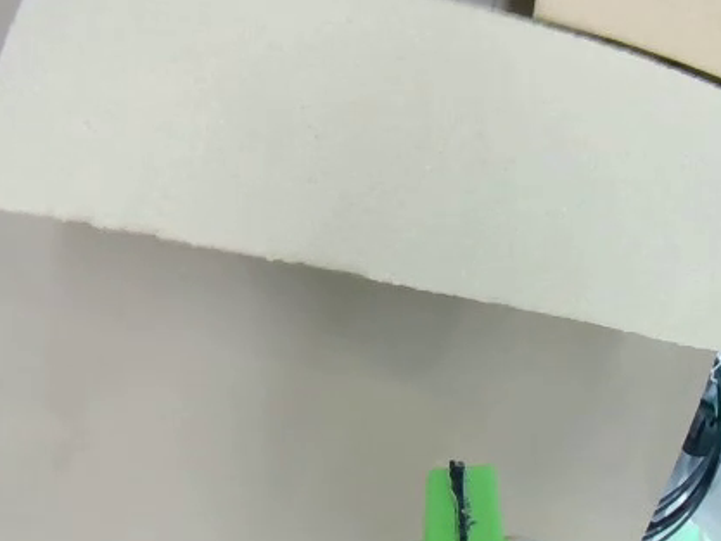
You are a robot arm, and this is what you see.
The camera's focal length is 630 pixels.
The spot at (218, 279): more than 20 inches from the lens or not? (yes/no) no
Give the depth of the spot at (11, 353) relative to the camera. approx. 38.6 centimeters
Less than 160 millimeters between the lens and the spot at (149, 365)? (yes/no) no
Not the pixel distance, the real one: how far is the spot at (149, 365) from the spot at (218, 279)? approx. 7.5 centimeters
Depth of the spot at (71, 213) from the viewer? approx. 21.9 centimeters
